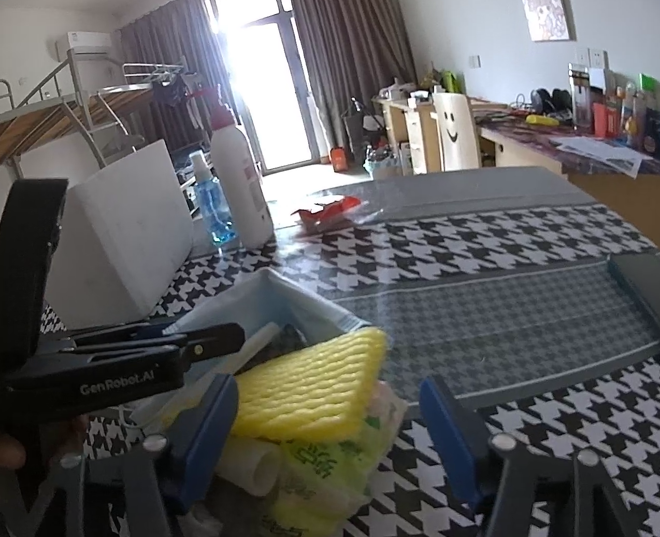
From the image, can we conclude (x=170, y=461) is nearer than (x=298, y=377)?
Yes

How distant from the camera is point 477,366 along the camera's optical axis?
0.171 meters

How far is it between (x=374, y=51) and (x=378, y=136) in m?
1.176

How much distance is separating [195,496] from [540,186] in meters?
0.503

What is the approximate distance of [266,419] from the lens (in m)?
0.107

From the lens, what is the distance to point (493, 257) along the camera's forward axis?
0.855 feet

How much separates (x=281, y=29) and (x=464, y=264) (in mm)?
3962

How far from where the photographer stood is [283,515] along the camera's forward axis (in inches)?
3.67

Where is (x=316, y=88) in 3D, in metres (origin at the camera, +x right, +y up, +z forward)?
(-0.152, 2.051, 3.211)

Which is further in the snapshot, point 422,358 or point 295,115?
point 295,115

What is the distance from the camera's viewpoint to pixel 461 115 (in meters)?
0.875

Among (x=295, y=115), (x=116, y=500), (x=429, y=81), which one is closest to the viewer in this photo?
(x=116, y=500)

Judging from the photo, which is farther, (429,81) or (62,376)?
(429,81)

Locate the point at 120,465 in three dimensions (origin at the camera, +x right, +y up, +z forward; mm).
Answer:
(-55, -50, 58)

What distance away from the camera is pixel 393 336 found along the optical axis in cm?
20.8

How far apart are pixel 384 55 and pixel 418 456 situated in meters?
3.853

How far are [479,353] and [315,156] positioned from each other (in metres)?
3.886

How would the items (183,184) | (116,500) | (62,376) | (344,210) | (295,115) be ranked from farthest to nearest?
(295,115)
(183,184)
(344,210)
(62,376)
(116,500)

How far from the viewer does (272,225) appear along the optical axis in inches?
15.03

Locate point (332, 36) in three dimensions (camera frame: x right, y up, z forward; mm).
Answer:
(35, 2619, 2879)

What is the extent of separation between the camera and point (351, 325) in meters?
0.174

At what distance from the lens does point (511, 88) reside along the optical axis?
135.0 cm

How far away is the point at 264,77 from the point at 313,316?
3932 mm
